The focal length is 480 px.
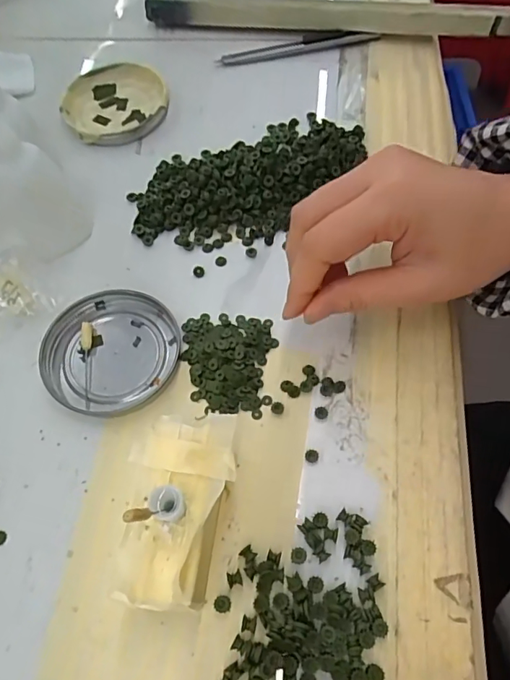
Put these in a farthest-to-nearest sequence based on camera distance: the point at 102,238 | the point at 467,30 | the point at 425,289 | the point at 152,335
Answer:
the point at 467,30 > the point at 102,238 > the point at 152,335 > the point at 425,289

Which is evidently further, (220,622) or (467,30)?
(467,30)

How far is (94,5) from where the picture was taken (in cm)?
48.3

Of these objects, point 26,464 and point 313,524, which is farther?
point 26,464

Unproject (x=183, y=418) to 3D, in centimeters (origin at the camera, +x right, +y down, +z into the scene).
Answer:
(-3.9, 4.4, 26.1)

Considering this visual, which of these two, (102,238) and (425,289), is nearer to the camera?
(425,289)

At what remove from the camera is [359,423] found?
25.5 centimetres

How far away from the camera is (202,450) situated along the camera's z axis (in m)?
0.217

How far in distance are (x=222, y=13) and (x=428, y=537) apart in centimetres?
43.0

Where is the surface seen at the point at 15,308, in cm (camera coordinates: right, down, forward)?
(-14.4, -1.7, 29.3)

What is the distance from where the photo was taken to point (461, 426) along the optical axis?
0.250 metres

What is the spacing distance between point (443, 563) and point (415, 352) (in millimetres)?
113

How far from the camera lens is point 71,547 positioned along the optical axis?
23.3cm

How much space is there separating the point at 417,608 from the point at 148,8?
0.482 metres

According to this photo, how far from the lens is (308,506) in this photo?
9.09 inches

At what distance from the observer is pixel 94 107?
0.395 m

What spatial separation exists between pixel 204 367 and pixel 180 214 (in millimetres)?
115

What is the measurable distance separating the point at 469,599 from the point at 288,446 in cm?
11.1

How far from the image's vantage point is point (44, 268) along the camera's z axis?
0.318 metres

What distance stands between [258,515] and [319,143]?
25.9 cm

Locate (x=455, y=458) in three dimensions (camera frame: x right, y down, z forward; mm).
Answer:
(104, 62, 241)

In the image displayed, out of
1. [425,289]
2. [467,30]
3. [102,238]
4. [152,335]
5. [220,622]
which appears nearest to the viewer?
[220,622]

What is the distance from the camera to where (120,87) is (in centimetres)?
40.4
